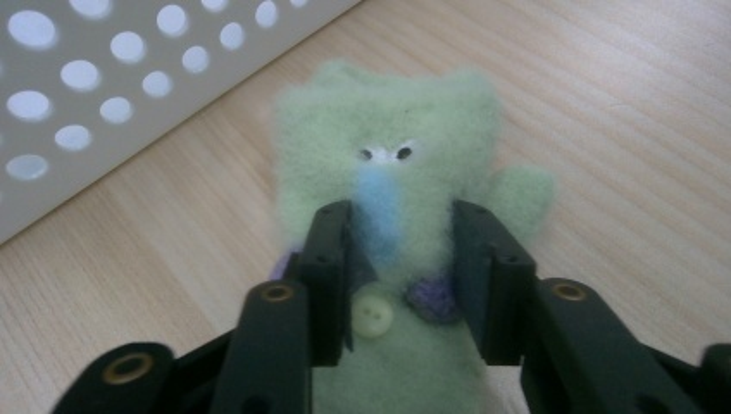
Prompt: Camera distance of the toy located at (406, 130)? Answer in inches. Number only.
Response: 4.2

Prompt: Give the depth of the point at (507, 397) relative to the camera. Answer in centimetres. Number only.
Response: 8.6

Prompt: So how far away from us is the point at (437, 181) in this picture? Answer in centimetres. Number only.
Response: 9.5

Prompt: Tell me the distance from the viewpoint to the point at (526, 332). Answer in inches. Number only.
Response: 2.8

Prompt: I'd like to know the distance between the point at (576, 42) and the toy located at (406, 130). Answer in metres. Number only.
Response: 0.099

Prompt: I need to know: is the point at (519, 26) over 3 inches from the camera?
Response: Yes.

